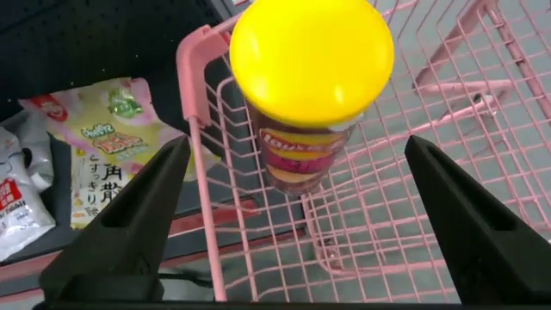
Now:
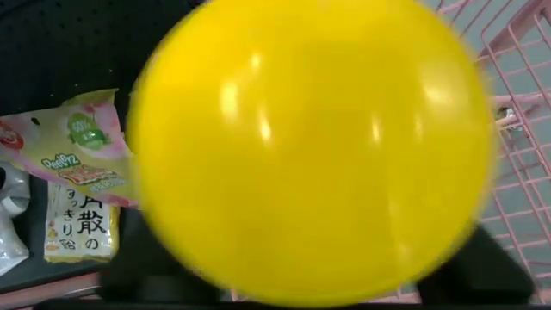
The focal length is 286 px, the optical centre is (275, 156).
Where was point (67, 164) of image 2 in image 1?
[103, 133]
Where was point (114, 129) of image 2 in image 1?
[146, 99]
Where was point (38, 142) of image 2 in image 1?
[80, 114]
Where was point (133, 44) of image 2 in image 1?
[146, 37]
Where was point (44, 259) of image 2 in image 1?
[70, 226]
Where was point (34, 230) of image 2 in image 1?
[58, 203]
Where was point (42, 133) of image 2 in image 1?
[85, 106]
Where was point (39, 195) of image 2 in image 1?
[60, 173]
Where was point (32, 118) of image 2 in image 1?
[77, 93]
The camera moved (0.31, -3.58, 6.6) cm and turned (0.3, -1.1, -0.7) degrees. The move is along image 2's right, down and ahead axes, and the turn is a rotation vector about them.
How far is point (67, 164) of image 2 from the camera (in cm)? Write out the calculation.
Match in image 1: (103, 133)
Lens distortion: small
Without the rotation = (103, 133) rotated by (-0.3, 1.1, 0.7) degrees = (111, 133)
Shift in x = 111 - 67 = 44 px
Pixels from centre = 111 - 275 = -164 px
Depth = (focal length * move right - pixels from centre * move ahead) / shift = (286 * 0.31 - (-164) * 6.6) / 44 = (88.66 - (-1082.4)) / 44 = 1171.06 / 44 = 26.6 cm
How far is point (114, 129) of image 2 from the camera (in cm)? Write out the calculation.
Match in image 1: (146, 99)
Lens distortion: small
Without the rotation = (146, 99) rotated by (-0.3, 1.1, 0.7) degrees = (153, 100)
Shift in x = 153 - 114 = 39 px
Pixels from centre = 153 - 275 = -122 px
Depth = (focal length * move right - pixels from centre * move ahead) / shift = (286 * 0.31 - (-122) * 6.6) / 39 = (88.66 - (-805.2)) / 39 = 893.86 / 39 = 22.9 cm
